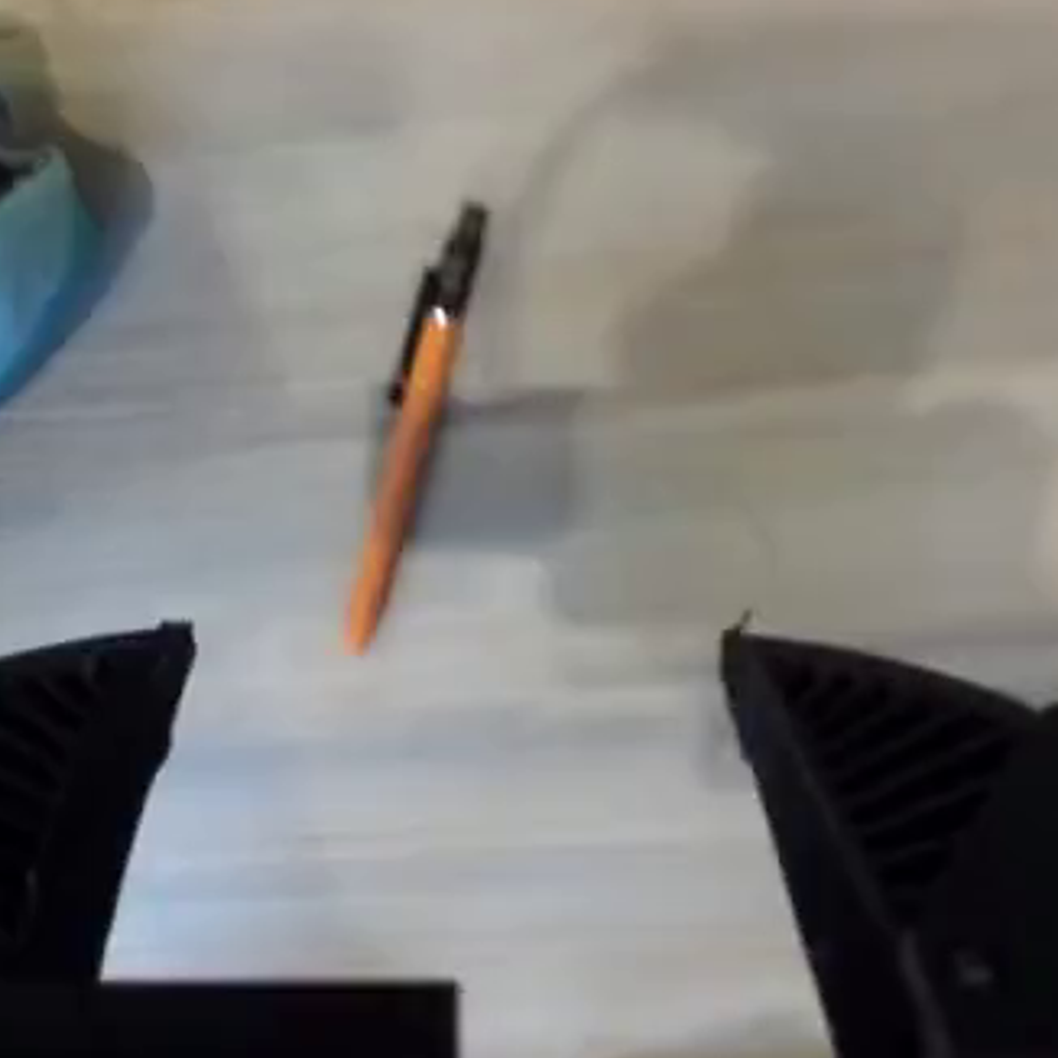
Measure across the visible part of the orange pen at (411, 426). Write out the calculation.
Real size: about 14.2 cm
Opposite edges: (356, 651), (465, 207)
Apparent size = sqrt((465 - 356)^2 + (651 - 207)^2) = 457 px
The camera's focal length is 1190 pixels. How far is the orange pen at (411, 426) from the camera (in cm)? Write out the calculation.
Distance = focal length * real size / apparent size = 1190 * 14.2 / 457 = 37.0 cm
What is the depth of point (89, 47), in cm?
35.3
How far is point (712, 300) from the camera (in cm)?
34.4
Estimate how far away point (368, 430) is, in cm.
36.9
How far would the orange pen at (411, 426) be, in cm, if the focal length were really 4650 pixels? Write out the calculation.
Distance = focal length * real size / apparent size = 4650 * 14.2 / 457 = 144.5 cm
